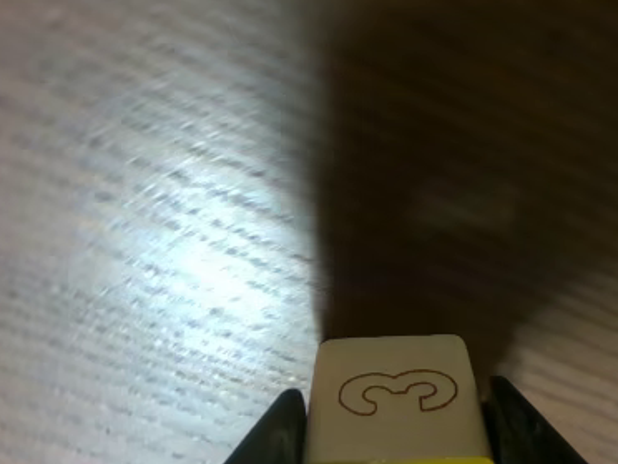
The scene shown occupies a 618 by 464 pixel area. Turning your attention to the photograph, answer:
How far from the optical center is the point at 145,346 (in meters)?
0.113

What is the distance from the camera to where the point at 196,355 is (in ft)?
0.368

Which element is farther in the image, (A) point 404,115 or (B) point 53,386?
(B) point 53,386

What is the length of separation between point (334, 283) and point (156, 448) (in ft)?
0.192

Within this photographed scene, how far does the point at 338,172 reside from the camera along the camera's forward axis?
0.304 ft

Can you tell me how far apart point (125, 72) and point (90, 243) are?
32 millimetres

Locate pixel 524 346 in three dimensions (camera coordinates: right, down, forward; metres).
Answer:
(0.043, 0.023, 0.103)

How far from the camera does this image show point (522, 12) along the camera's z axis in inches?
3.09

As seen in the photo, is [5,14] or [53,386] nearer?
[5,14]

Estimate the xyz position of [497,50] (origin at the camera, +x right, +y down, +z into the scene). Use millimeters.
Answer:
(30, -28, 81)

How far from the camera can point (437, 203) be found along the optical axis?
9.3 cm

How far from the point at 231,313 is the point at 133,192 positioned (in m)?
0.029

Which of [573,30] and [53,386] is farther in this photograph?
[53,386]

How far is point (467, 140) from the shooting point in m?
0.088

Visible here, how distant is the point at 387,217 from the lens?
9.5 cm

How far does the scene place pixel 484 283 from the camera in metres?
0.098

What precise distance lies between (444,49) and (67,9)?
58 millimetres

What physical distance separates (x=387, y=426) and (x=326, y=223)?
0.036 m

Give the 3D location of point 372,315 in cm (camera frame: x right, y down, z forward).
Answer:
(1.3, 1.6, 10.4)

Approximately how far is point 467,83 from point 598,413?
7.7cm

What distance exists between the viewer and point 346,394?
0.089m
